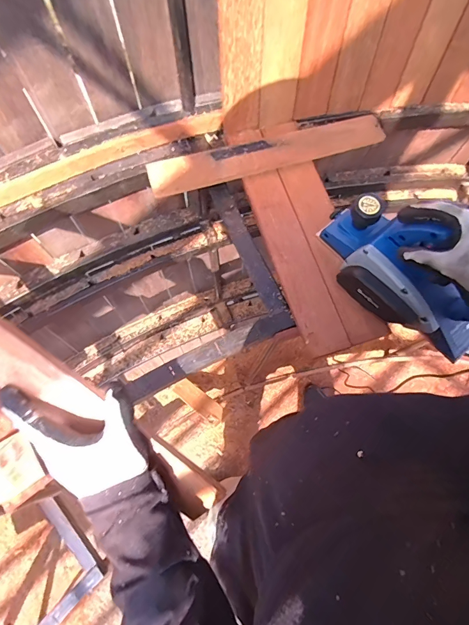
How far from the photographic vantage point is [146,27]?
0.53 m

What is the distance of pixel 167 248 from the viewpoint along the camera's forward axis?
84.6cm

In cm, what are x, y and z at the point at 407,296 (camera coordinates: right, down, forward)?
(22.8, -2.1, 47.0)

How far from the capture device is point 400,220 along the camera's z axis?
45.7cm

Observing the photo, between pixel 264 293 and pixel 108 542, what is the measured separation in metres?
0.38

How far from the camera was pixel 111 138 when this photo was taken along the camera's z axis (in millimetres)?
603

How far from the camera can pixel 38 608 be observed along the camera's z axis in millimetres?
1127

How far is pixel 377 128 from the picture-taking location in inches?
25.37

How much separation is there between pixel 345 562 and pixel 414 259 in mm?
349

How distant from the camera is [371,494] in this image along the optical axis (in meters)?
0.21

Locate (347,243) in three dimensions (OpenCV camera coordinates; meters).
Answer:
(0.168, -0.102, 0.529)

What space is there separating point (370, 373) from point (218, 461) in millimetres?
646

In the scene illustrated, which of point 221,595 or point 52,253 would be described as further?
point 52,253

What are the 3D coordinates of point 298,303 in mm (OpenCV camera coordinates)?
(97, -14, 543)

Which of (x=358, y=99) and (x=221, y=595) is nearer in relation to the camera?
(x=221, y=595)

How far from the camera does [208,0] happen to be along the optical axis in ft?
1.72

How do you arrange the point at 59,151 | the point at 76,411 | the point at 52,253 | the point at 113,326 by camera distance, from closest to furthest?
the point at 76,411 → the point at 59,151 → the point at 52,253 → the point at 113,326

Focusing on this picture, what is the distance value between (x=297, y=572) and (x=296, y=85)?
673 mm

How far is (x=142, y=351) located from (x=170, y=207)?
18.49 inches

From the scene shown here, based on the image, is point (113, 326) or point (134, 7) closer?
point (134, 7)

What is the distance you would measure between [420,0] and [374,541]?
2.396ft

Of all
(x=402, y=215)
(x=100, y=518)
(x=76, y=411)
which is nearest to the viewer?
(x=100, y=518)

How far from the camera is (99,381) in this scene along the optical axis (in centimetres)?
105.7
